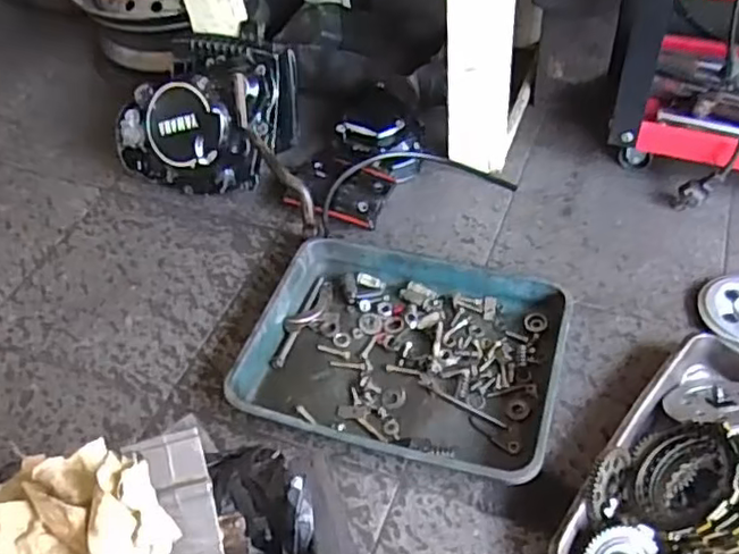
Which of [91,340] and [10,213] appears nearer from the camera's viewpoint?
[91,340]

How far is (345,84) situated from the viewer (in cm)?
110.6

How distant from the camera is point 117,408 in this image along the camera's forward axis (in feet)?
2.674

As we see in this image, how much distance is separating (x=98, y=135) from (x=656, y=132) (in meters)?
0.891

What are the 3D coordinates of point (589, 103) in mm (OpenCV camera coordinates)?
(351, -275, 1081)

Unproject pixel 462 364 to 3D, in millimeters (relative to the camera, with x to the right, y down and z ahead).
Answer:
(110, 104, 802)

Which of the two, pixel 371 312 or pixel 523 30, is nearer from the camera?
pixel 371 312

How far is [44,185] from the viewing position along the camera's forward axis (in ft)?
3.571

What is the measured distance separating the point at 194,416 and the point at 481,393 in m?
0.332

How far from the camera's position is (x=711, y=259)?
34.98 inches

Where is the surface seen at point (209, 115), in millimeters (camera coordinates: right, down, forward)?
(-213, -216, 934)

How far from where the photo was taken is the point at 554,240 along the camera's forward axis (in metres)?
0.933

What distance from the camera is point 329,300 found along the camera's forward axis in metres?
0.885

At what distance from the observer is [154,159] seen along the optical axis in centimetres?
102.0

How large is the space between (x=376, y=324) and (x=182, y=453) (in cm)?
43.3

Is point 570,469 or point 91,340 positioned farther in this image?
point 91,340

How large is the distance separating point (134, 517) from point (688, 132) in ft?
2.781

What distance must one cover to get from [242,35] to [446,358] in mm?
560

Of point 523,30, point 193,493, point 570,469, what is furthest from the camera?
point 523,30

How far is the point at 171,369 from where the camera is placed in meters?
0.846

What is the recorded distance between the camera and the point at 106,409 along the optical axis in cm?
81.6

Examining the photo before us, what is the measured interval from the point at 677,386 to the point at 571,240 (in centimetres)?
25.8

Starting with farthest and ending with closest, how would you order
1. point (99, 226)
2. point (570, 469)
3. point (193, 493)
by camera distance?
point (99, 226) → point (570, 469) → point (193, 493)
